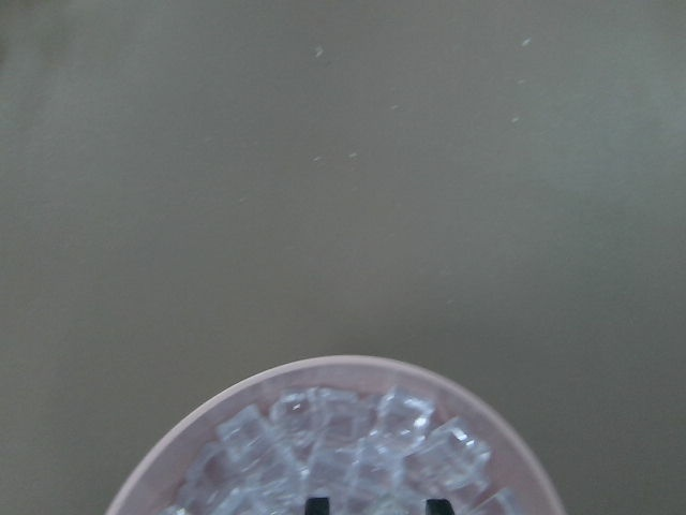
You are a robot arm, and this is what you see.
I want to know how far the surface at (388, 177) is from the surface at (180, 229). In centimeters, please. The distance is about 14.3 cm.
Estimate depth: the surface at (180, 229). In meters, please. Close to 0.319 m.
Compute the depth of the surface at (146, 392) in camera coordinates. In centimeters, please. Estimated at 29.0 cm.
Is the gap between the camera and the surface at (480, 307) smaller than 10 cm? No
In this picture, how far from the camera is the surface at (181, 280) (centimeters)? About 31.0 cm.
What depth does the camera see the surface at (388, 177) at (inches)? The surface at (388, 177) sits about 13.7 in away.
